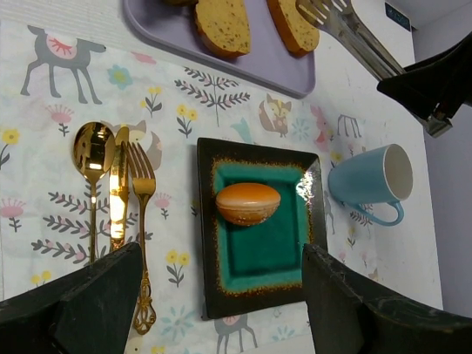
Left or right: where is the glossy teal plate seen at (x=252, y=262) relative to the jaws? right
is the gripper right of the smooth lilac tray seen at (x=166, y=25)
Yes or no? Yes.
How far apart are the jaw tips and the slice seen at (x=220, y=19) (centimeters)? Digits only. 37.4
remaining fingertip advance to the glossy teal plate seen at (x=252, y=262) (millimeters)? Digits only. 143
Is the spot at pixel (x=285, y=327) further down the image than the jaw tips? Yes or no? Yes.
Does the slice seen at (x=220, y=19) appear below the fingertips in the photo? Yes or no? No.
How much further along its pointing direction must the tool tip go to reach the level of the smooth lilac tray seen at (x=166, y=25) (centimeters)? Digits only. 34.4
